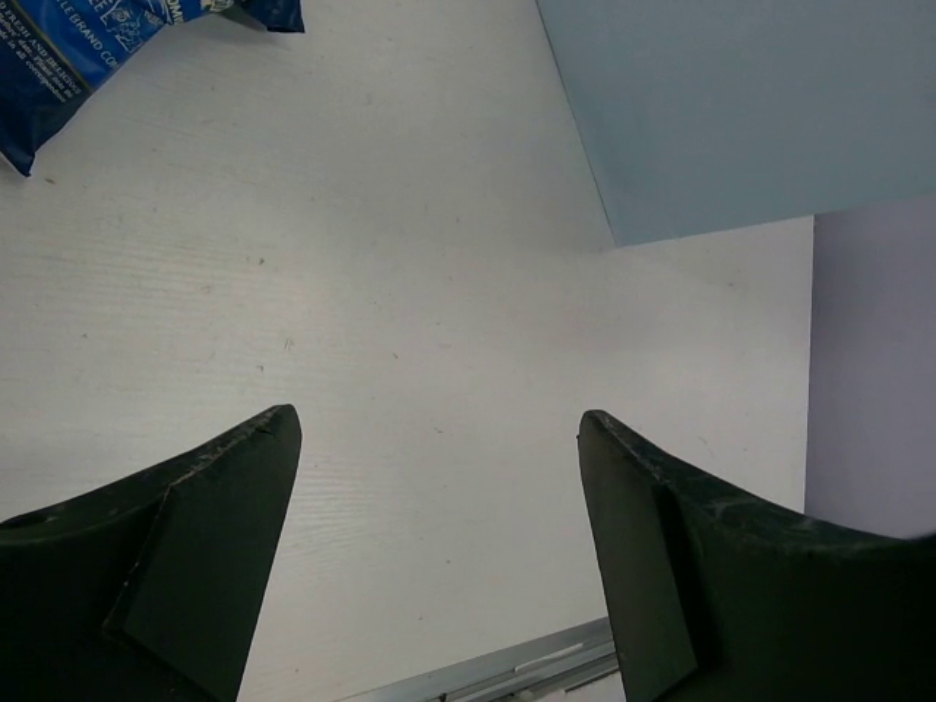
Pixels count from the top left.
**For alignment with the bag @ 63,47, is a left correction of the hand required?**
Yep

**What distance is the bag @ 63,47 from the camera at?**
21.1 centimetres

